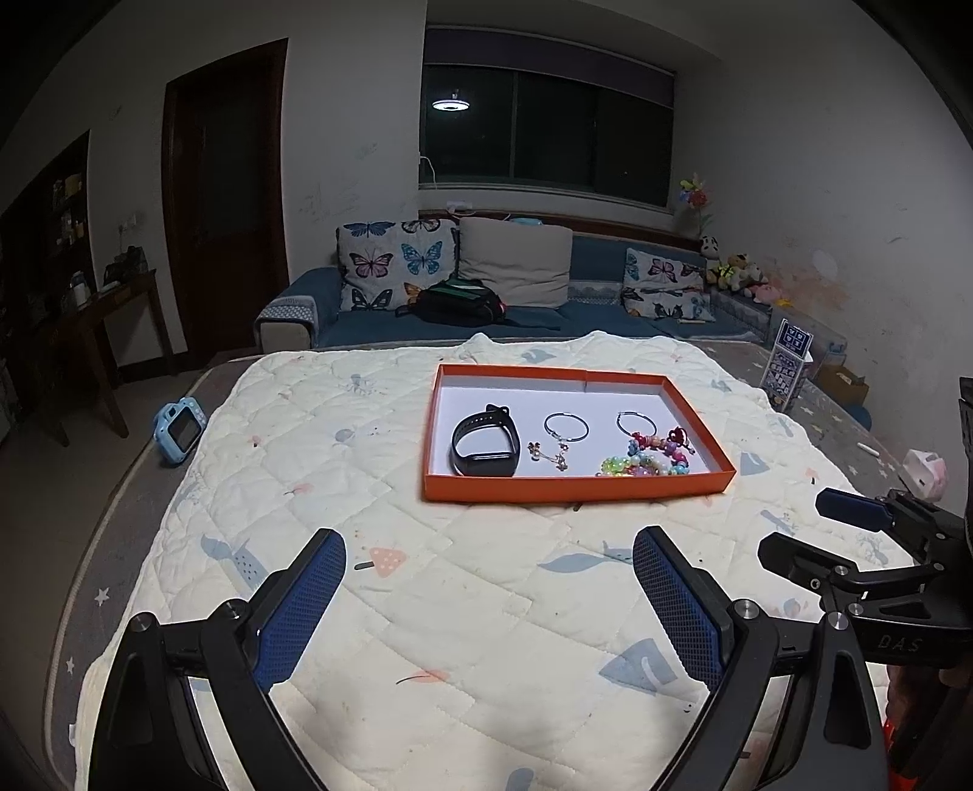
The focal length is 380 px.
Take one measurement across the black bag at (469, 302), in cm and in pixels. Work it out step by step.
Physical span ~ 40.3 cm
Edge pixels: (417, 296), (505, 307)
Span in pixels = sqrt((505 - 417)**2 + (307 - 296)**2) = 89 px
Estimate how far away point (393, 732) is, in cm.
15.2
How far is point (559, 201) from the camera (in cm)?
234.0
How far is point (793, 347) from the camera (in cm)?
41.8
